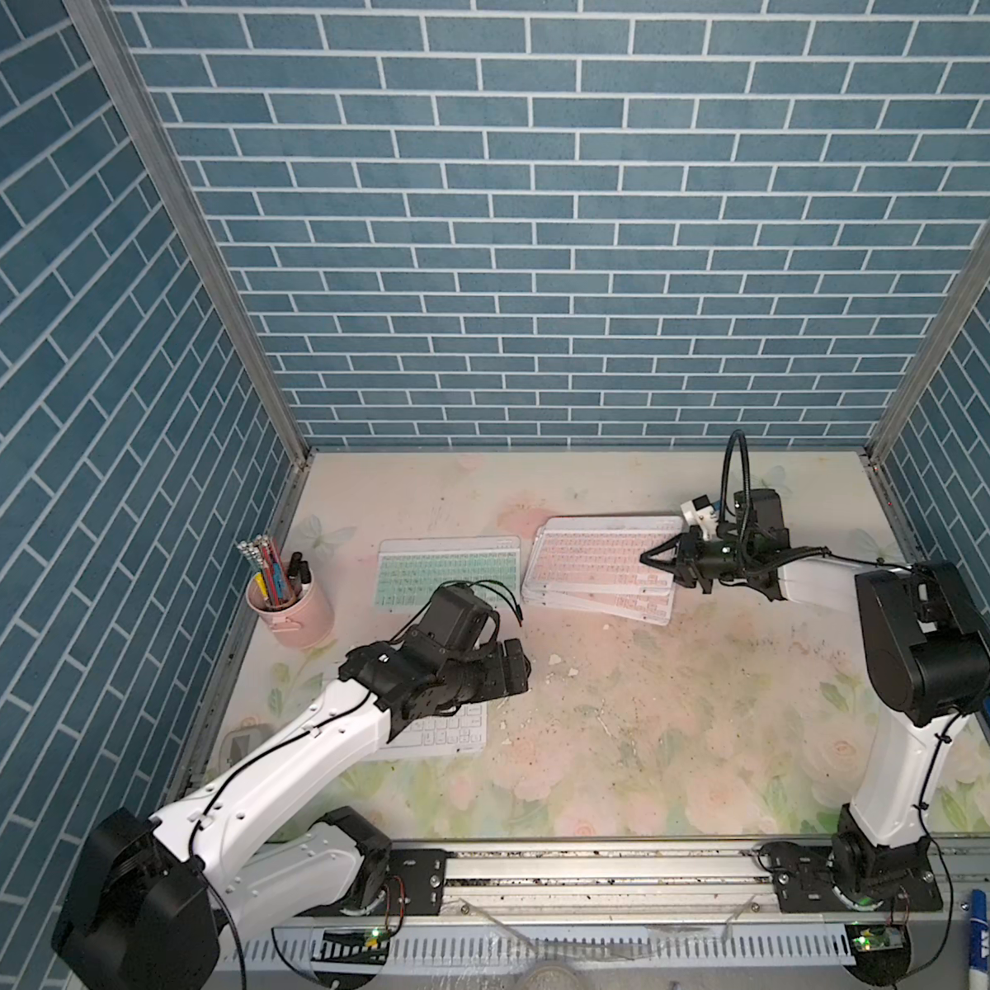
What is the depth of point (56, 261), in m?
0.672
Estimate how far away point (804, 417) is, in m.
1.220
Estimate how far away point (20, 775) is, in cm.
62.5
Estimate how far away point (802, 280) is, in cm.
98.7
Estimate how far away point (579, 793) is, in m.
0.823
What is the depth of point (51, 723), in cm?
66.1
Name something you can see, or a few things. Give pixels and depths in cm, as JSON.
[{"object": "aluminium front rail", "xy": [716, 883], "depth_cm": 76.6}, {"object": "pink pen cup", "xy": [308, 622], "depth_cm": 90.7}, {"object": "coloured pens bundle", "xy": [280, 582], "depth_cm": 88.6}]
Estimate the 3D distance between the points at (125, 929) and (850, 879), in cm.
68.7
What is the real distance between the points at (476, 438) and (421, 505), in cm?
19.6
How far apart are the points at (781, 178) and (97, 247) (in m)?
0.897
